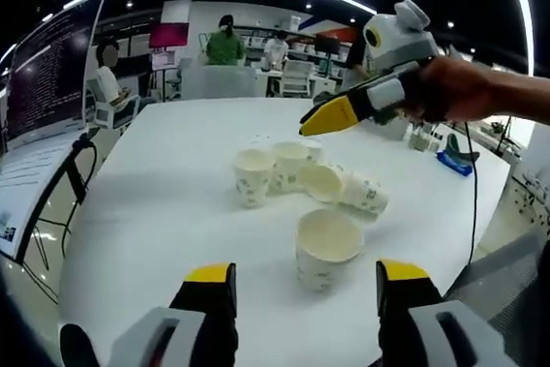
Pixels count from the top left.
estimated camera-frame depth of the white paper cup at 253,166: 32.4 cm
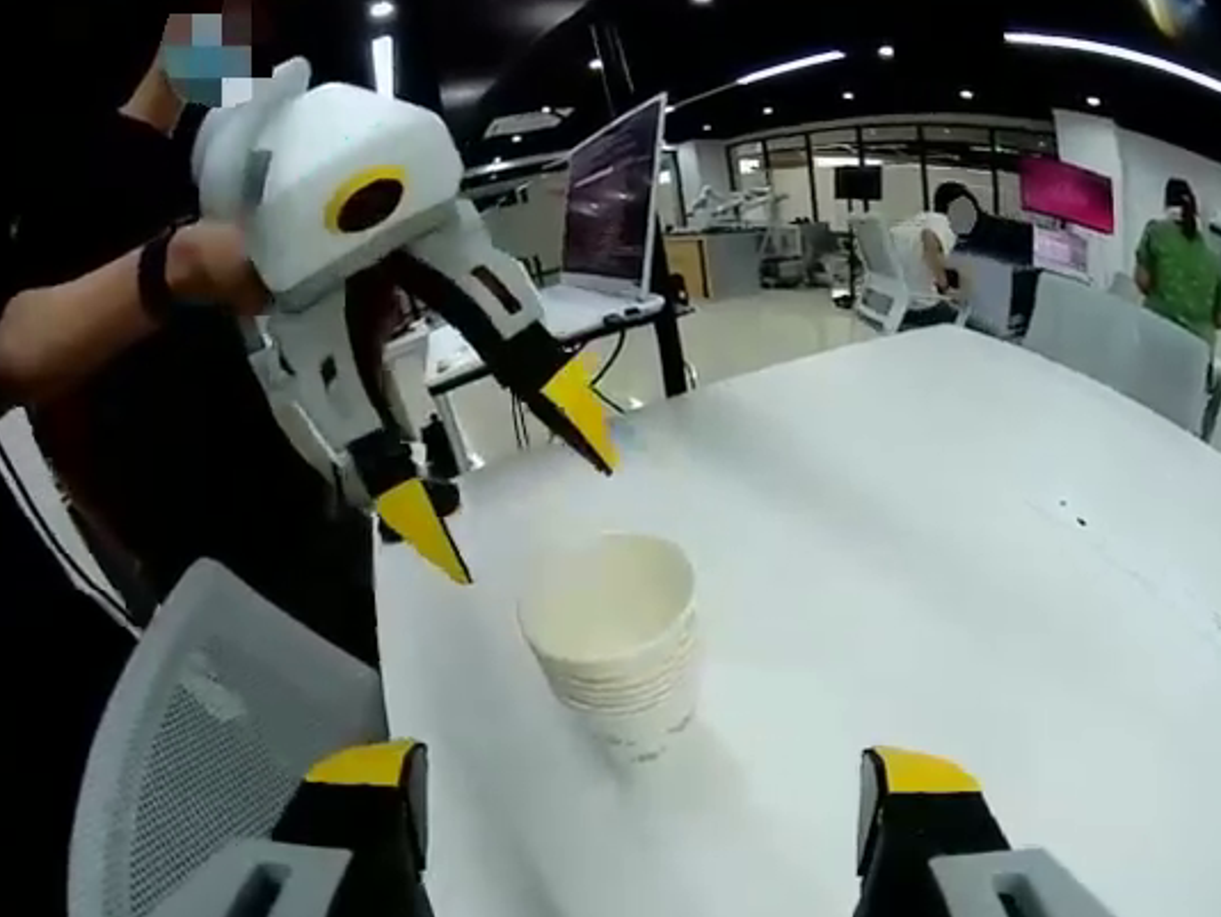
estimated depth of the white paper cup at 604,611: 19.4 cm
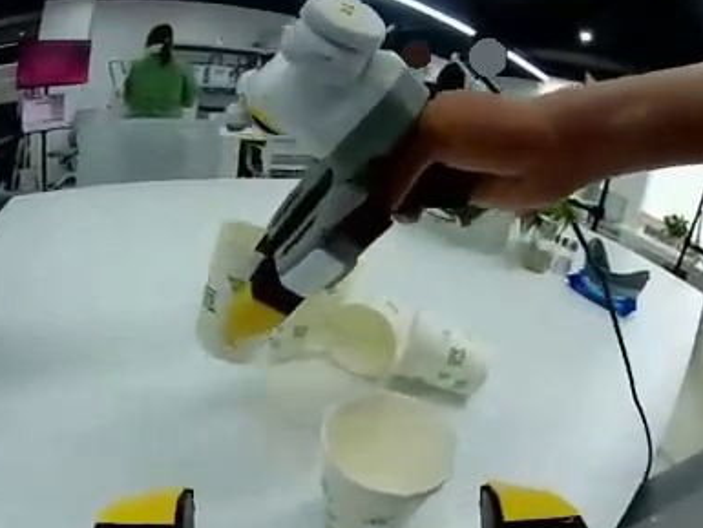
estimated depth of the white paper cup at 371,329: 36.9 cm
